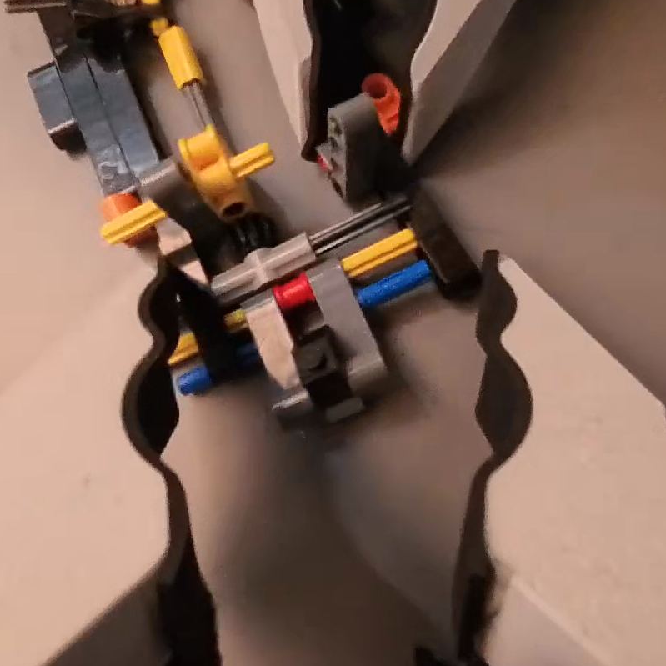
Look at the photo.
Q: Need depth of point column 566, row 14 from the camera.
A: about 17 centimeters
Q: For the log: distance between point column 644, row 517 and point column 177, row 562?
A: about 5 centimeters
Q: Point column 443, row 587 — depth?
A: about 14 centimeters
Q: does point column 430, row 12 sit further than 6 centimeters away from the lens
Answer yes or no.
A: yes
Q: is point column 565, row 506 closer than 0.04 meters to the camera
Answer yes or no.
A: no
